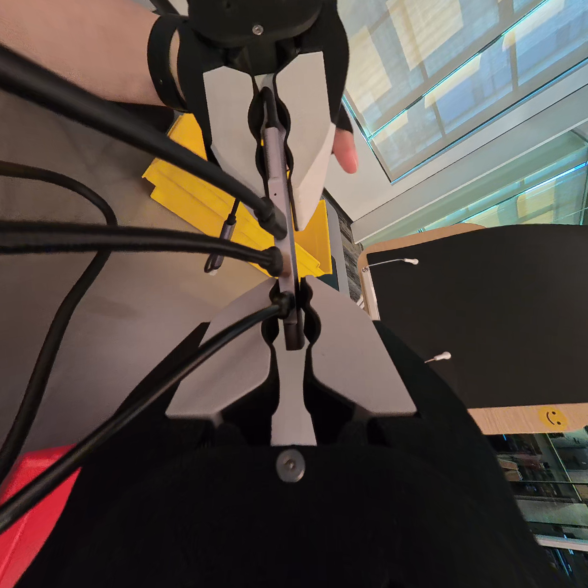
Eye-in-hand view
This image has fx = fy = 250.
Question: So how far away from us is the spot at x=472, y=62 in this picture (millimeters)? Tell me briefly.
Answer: From where the picture was taken, the spot at x=472, y=62 is about 2320 mm away.

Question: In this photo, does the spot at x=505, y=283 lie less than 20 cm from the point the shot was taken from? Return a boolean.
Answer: false

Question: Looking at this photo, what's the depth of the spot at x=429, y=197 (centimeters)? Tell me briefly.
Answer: The spot at x=429, y=197 sits 308.0 cm from the camera.

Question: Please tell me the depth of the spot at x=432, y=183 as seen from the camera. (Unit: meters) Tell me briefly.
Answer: The depth of the spot at x=432, y=183 is 3.140 m.

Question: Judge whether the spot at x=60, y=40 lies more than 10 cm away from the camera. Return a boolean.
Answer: true

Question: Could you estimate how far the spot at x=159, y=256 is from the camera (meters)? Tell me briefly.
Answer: From the viewpoint of this photo, the spot at x=159, y=256 is 0.303 m away.

